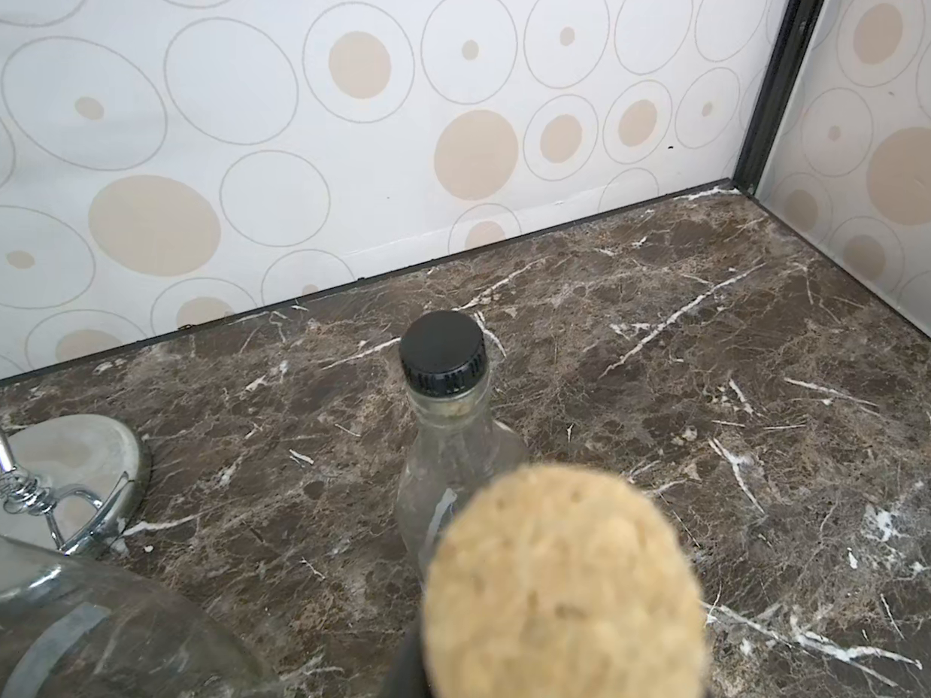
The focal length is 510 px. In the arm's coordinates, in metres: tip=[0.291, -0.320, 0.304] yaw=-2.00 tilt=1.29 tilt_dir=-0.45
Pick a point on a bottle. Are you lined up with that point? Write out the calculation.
Bottle: pixel (469, 448)
Where the gripper would land if it went straight down: (537, 605)
Error right in the image ≈ -0.023 m
Error up in the image ≈ 0.074 m
Image right, in the arm's axes = (cos(yaw), sin(yaw)) = (cos(-2.00), sin(-2.00)) = (-0.416, -0.909)
Image up, in the arm's axes = (-sin(yaw), cos(yaw)) = (0.909, -0.416)
Move = error right × image right + error up × image up = -0.023 × (-0.416, -0.909) + 0.074 × (0.909, -0.416) = (0.077, -0.010) m
Goal = tip + move = (0.291, -0.320) + (0.077, -0.010) = (0.368, -0.330) m
Length of the move = √(0.077² + (-0.010)²) = 0.078 m
Lined up (within 0.02 m)? 0.078 ≥ 0.02, so no
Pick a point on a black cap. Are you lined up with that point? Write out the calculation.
Black cap: pixel (444, 351)
Where the gripper would land if it went straight down: (537, 605)
Error right in the image ≈ -0.030 m
Error up in the image ≈ 0.079 m
Image right, in the arm's axes = (cos(yaw), sin(yaw)) = (cos(-2.00), sin(-2.00)) = (-0.416, -0.909)
Image up, in the arm's axes = (-sin(yaw), cos(yaw)) = (0.909, -0.416)
Move = error right × image right + error up × image up = -0.030 × (-0.416, -0.909) + 0.079 × (0.909, -0.416) = (0.084, -0.006) m
Goal = tip + move = (0.291, -0.320) + (0.084, -0.006) = (0.375, -0.326) m
Length of the move = √(0.084² + (-0.006)²) = 0.084 m
Lined up (within 0.02 m)? 0.084 ≥ 0.02, so no
